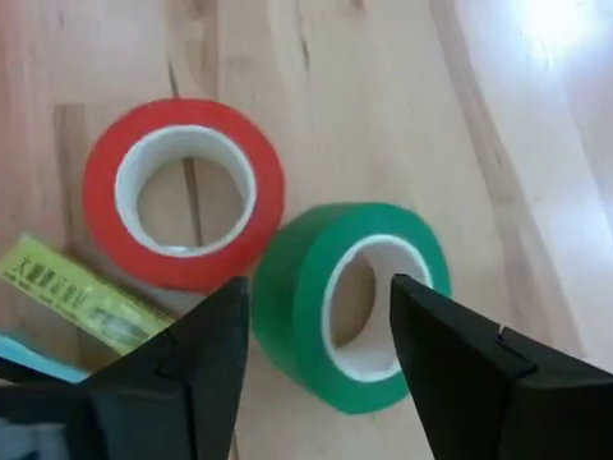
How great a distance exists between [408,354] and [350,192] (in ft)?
0.26

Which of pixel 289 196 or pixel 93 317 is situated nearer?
pixel 93 317

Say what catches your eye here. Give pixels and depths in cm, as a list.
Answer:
- red tape roll (185, 192): 15.0 cm

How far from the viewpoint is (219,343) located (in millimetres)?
73

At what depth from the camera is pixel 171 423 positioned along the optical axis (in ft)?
0.17

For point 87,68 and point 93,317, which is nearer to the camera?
point 93,317

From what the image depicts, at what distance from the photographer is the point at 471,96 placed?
18.4 cm

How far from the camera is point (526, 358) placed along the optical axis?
0.07 metres

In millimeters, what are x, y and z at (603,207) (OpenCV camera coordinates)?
(131, -10, 188)

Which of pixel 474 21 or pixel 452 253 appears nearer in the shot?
pixel 452 253

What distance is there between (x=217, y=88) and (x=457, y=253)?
11.5cm

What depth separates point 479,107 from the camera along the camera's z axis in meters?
0.18

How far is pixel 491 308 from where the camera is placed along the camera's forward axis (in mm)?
167

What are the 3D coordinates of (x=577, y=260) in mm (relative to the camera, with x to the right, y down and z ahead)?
(115, 13, 180)

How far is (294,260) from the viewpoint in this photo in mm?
124

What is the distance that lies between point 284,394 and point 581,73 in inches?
7.81

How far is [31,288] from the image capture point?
108mm

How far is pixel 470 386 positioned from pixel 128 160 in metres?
0.11
